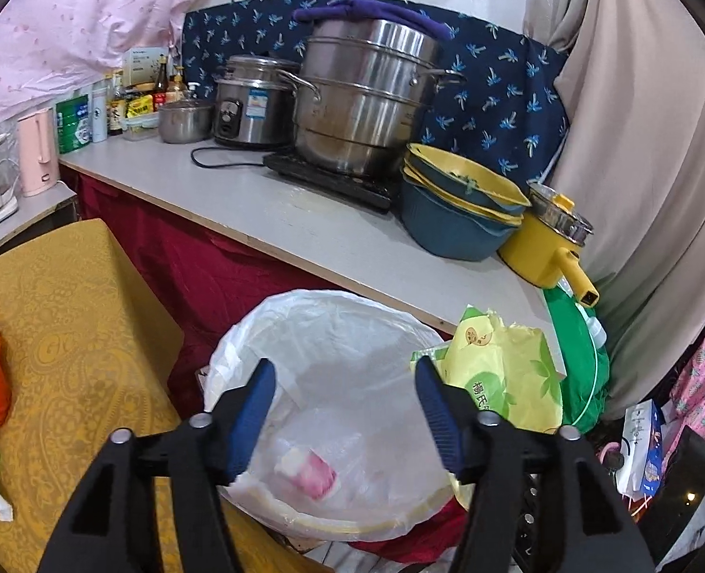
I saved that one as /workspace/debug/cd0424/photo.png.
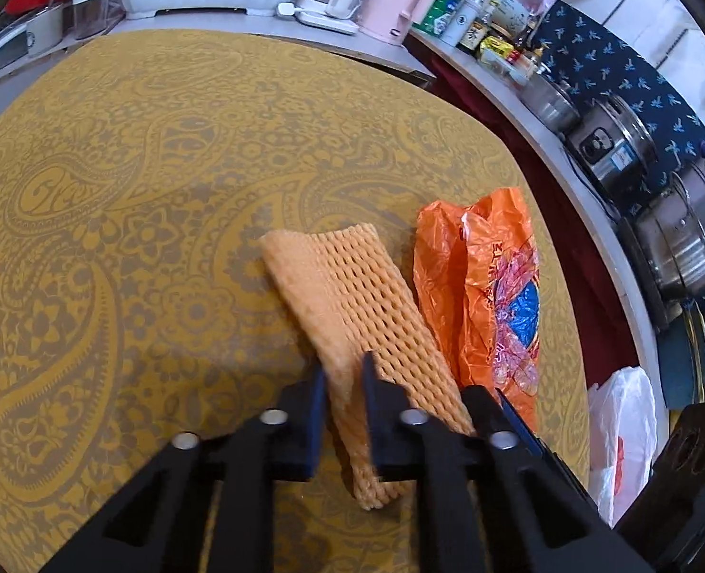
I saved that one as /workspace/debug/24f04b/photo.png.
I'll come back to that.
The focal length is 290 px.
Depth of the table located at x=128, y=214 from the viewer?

120 mm

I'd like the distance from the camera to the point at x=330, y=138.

204 mm

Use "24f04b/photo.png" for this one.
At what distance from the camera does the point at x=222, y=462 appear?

62 mm

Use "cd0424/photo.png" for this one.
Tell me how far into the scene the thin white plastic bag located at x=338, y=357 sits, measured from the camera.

377 mm

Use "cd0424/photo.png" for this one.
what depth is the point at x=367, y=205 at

540 mm

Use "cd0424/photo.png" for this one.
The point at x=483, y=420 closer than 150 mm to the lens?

yep

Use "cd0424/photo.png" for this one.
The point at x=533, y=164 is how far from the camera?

577 mm

